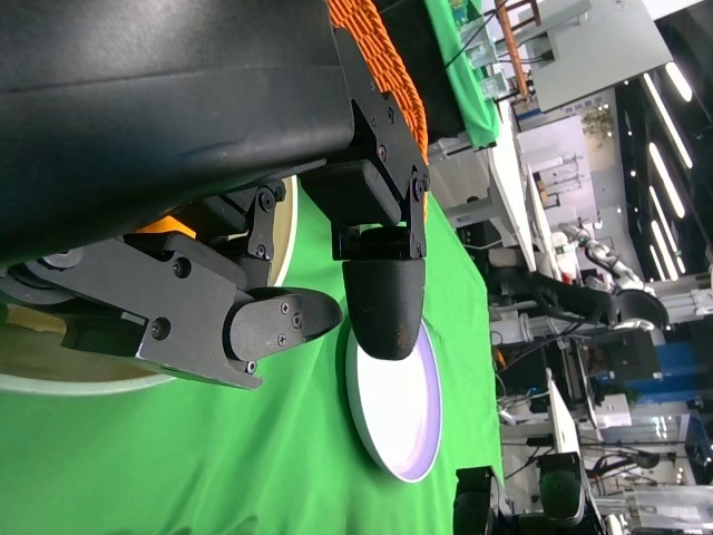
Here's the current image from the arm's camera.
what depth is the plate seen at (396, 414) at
46.0 cm.

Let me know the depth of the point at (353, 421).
39.5 cm.

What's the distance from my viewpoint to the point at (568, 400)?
328.0 cm.

